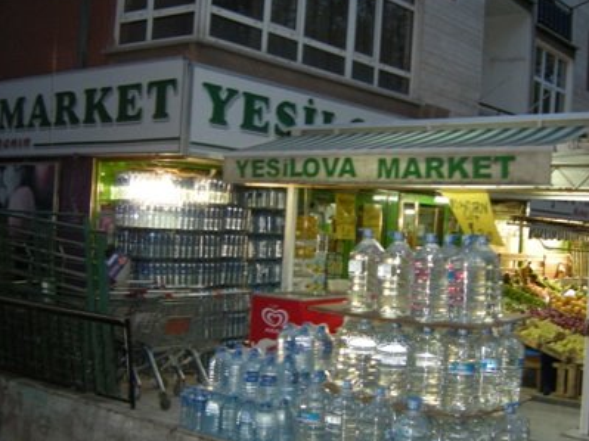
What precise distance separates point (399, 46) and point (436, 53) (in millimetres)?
838

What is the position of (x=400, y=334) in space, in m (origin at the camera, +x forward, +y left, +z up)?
(5.82, -0.81, -0.87)

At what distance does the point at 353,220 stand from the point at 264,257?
1.87 m

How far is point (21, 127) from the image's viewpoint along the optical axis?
11.6 m

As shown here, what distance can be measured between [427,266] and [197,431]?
8.16ft

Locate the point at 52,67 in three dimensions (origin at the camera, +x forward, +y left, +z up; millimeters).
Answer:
(11372, 3448, 2192)

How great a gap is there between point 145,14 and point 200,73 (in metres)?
1.51

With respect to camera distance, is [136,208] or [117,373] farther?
[136,208]

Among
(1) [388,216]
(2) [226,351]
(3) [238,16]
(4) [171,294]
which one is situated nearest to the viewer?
(2) [226,351]

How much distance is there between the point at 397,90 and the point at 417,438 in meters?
8.85

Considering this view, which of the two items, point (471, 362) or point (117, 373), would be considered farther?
point (117, 373)

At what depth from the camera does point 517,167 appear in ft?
20.2

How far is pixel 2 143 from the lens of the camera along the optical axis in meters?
11.9

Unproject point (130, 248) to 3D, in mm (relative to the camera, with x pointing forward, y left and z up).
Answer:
(9474, 1971, -343)

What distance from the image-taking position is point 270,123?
1044 centimetres

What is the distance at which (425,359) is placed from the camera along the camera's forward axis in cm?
568

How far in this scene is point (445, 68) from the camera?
13.9m

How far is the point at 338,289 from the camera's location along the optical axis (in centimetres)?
1032

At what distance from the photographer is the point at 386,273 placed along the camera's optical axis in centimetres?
596

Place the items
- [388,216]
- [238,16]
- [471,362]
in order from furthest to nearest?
[388,216], [238,16], [471,362]

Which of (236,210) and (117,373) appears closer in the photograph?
(117,373)

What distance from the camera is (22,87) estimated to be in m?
11.6

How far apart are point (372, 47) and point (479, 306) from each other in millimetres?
7790
